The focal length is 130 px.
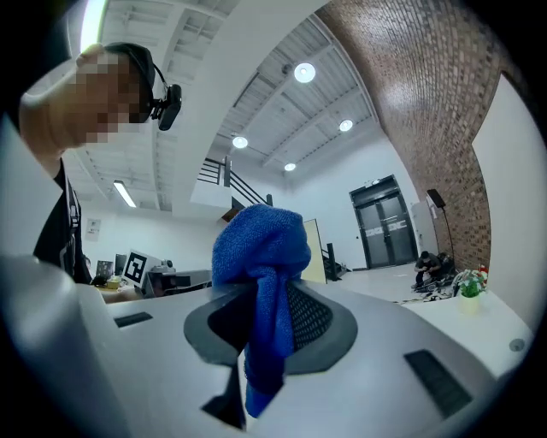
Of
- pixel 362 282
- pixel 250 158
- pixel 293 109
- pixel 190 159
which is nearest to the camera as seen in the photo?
pixel 190 159

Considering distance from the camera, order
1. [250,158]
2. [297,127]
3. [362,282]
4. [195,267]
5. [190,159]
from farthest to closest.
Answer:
[250,158], [297,127], [195,267], [362,282], [190,159]

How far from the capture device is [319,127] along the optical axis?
4.750 m

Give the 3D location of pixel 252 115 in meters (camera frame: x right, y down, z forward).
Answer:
(-0.783, -3.697, 4.039)

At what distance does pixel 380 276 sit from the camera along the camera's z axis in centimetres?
297.2

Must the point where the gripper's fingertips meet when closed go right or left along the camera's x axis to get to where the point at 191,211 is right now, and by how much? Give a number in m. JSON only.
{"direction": "left", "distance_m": 2.219}

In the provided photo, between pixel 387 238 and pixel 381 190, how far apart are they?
1.795 metres

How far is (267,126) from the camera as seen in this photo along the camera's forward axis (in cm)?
455.8

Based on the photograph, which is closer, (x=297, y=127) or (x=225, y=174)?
(x=225, y=174)

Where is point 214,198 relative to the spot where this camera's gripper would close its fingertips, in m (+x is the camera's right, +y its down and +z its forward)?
(-1.468, -0.486, 2.957)

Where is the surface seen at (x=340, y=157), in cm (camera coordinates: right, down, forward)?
(305.2, -266.7, 524.1)

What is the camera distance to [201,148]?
136.7 cm

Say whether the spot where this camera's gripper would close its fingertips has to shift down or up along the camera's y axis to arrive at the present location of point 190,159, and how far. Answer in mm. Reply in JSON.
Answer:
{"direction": "up", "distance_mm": 821}

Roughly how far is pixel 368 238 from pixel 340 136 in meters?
4.683

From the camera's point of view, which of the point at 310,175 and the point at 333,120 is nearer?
the point at 333,120

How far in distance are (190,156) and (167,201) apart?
8.597 feet

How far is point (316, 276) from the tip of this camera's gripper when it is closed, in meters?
2.622

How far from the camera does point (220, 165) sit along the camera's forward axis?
3577 mm

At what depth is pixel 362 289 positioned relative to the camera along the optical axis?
2521 mm

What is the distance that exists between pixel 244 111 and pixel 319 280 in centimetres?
554.8

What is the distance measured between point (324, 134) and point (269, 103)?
2982mm

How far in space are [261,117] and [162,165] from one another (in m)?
3.930

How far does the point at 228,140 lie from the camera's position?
4.952 metres

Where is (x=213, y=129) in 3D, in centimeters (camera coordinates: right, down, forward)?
(-65.0, -92.9, 116.2)

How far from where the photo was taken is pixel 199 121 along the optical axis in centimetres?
102.0

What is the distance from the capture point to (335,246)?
5.101m

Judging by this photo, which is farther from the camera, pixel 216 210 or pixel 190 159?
pixel 216 210
